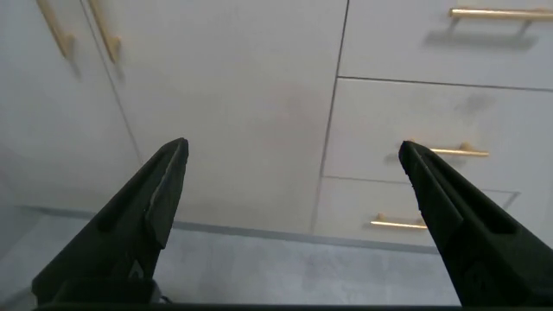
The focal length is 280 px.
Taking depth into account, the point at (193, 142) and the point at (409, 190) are 45.2 cm apart.
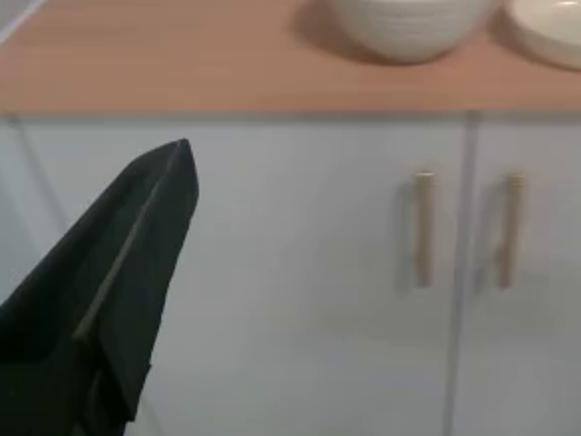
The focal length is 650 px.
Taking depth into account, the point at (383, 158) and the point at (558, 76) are 15.7 cm apart.
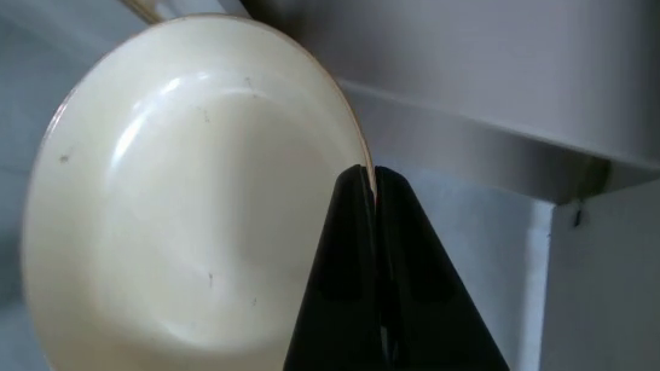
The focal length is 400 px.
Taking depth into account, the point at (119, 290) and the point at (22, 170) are 59.4 cm apart.
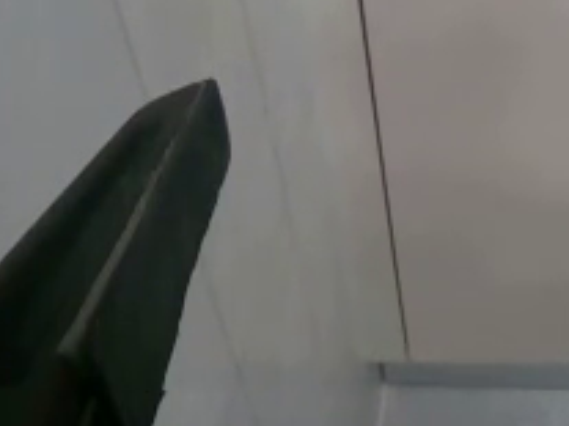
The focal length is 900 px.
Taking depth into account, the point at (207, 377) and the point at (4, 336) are 28.2 cm apart.
